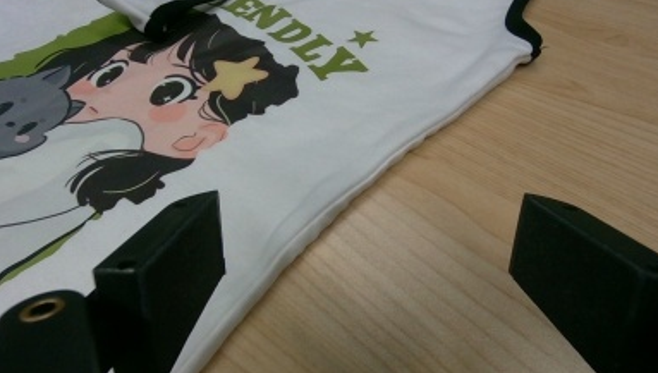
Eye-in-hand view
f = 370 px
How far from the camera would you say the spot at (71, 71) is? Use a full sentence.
The spot at (71, 71) lies at roughly 0.220 m from the camera.

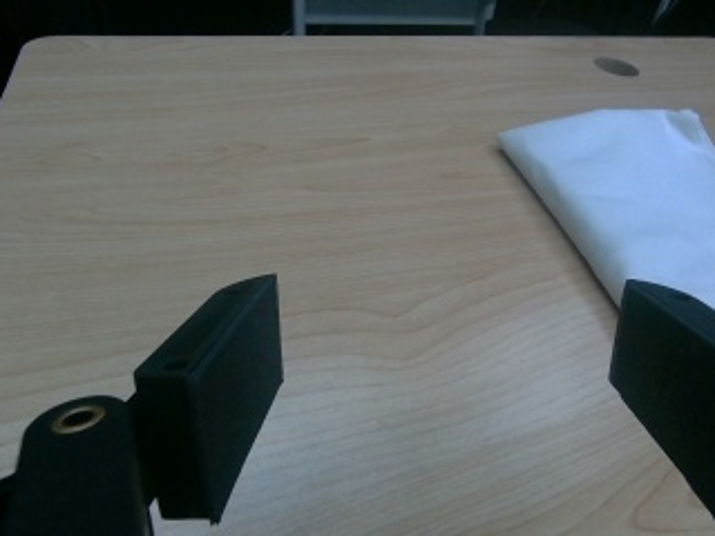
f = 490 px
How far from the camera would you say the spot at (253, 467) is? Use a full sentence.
The spot at (253, 467) lies at roughly 0.181 m from the camera.

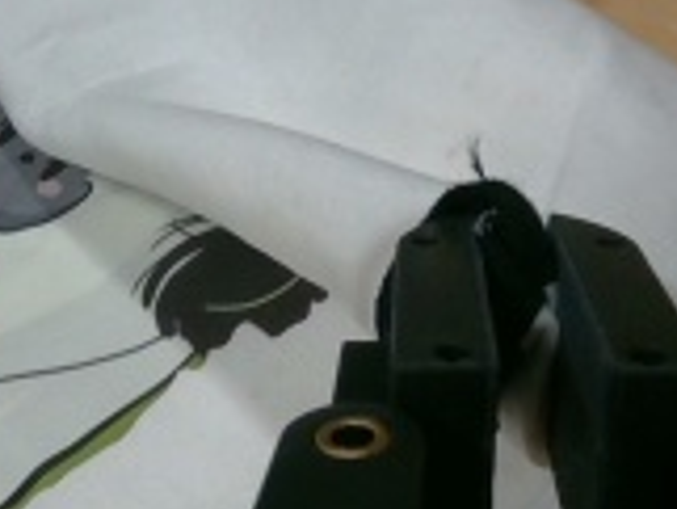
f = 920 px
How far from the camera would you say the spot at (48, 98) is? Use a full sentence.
The spot at (48, 98) lies at roughly 0.220 m from the camera.

